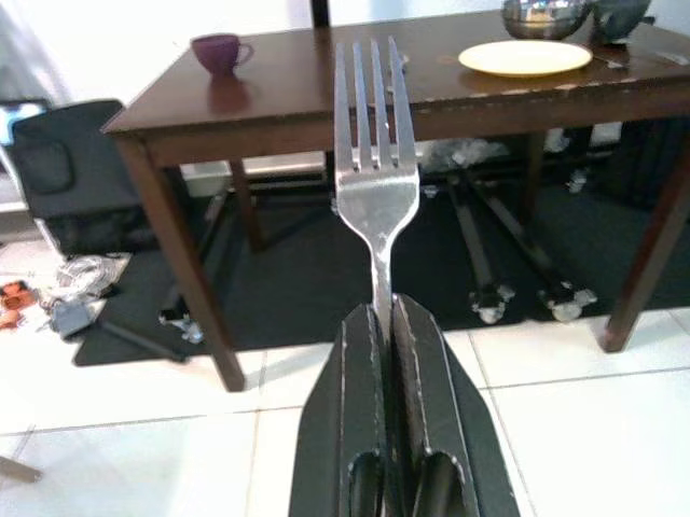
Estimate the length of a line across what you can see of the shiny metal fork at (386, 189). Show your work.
Real size ~ 2.3 cm
Endpoints: (335, 191), (418, 188)
Size in the image = sqrt((418 - 335)**2 + (191 - 188)**2) = 83 px
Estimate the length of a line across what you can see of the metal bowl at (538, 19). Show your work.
Real size ~ 13.5 cm
Endpoints: (504, 19), (584, 19)
Size in the image = 584 - 504 = 80 px
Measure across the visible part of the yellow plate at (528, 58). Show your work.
Real size ~ 19.6 cm
Endpoints: (458, 58), (591, 58)
Size in the image = 591 - 458 = 133 px
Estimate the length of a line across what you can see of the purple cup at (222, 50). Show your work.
Real size ~ 7.6 cm
Endpoints: (222, 33), (222, 74)
Size in the image = 74 - 33 = 41 px
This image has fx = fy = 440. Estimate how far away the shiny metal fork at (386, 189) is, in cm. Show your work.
Distance = focal length * real size / size in the image = 440 * 2.3 / 83 = 12.2 cm
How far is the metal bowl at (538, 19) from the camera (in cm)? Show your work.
Distance = focal length * real size / size in the image = 440 * 13.5 / 80 = 74.2 cm
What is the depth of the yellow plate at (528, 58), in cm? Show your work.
Distance = focal length * real size / size in the image = 440 * 19.6 / 133 = 64.8 cm
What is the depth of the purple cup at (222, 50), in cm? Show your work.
Distance = focal length * real size / size in the image = 440 * 7.6 / 41 = 81.6 cm
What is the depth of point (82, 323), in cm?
117.1
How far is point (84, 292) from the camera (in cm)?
128.1
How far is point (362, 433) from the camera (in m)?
0.07
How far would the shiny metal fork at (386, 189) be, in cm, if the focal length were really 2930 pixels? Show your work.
Distance = focal length * real size / size in the image = 2930 * 2.3 / 83 = 81.2 cm
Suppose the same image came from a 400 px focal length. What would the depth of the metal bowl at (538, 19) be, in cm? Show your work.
Distance = focal length * real size / size in the image = 400 * 13.5 / 80 = 67.5 cm
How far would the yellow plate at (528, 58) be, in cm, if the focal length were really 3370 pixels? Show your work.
Distance = focal length * real size / size in the image = 3370 * 19.6 / 133 = 496.6 cm
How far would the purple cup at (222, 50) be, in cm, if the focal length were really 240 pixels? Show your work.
Distance = focal length * real size / size in the image = 240 * 7.6 / 41 = 44.5 cm
